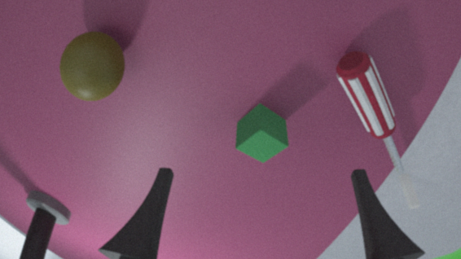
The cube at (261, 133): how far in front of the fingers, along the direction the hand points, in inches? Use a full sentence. Measured along the approach axis, the fingertips are short of the cube at (261, 133) by 1.7 in.
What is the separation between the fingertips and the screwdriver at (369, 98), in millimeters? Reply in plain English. Straight-line range from the fingertips to the screwdriver at (369, 98): 83 mm.
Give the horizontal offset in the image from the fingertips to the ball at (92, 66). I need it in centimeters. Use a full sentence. The lateral offset of the ball at (92, 66) from the gripper fingertips is 9.1 cm to the left.
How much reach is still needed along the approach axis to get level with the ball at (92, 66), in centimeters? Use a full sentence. The forward offset of the ball at (92, 66) from the gripper's fingertips along the gripper's pointing direction is 2.9 cm.
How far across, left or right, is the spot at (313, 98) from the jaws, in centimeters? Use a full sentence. The arm's lateral step to align the jaws with the spot at (313, 98) is 3.7 cm to the right.
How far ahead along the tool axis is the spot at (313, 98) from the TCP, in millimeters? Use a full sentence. The remaining forward travel before the fingers are even with the spot at (313, 98) is 70 mm.
